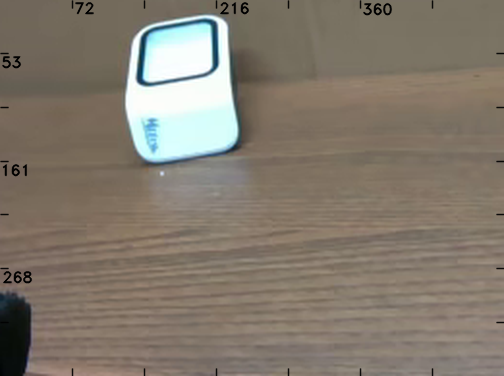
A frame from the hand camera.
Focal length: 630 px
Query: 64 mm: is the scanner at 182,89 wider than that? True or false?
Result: True.
